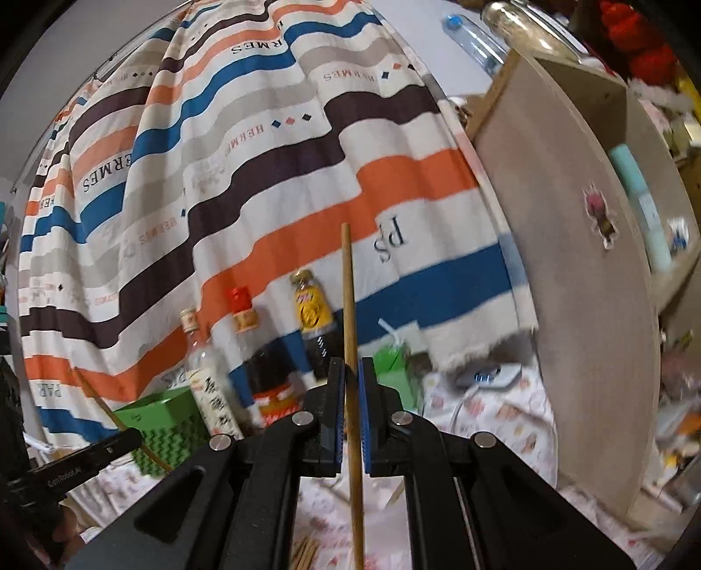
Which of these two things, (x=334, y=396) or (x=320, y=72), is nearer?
(x=334, y=396)

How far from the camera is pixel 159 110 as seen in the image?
15.00 inches

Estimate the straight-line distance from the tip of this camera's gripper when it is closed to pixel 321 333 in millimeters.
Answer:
219

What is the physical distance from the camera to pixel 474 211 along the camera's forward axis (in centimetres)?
30.7

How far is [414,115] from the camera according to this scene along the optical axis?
0.315 meters

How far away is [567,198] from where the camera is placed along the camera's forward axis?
0.176 metres

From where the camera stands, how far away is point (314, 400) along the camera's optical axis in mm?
93

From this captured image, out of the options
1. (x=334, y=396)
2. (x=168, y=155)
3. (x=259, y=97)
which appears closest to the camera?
(x=334, y=396)

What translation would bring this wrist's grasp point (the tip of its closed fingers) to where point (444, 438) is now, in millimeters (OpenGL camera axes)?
(28, -8, 57)

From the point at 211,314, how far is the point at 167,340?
13.8 centimetres

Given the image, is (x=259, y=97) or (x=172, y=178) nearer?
(x=259, y=97)

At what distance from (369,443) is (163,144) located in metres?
0.645

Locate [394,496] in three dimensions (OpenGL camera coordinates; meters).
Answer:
(0.047, -0.219, -0.231)

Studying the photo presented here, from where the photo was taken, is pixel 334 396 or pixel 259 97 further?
pixel 259 97

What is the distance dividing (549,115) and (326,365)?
1.244ft

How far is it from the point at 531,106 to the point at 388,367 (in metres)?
0.341

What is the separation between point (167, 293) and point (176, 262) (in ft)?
0.199

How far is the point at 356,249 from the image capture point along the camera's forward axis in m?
0.393

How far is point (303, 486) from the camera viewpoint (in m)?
0.318

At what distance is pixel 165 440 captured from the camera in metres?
0.302

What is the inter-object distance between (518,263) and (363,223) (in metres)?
0.225

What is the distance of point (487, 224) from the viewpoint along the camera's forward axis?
305 millimetres

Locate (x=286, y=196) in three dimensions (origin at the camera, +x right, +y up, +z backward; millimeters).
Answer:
(-95, 146, -369)

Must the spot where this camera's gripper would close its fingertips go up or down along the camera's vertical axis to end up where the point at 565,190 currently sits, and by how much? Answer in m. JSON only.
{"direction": "up", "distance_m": 0.132}

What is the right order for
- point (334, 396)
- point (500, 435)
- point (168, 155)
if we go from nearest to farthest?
point (334, 396), point (500, 435), point (168, 155)

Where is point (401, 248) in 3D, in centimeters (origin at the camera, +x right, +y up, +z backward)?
(5.7, 5.2, -29.4)

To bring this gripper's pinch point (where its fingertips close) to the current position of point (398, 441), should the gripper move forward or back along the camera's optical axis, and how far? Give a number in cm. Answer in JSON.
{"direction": "back", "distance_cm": 5.6}
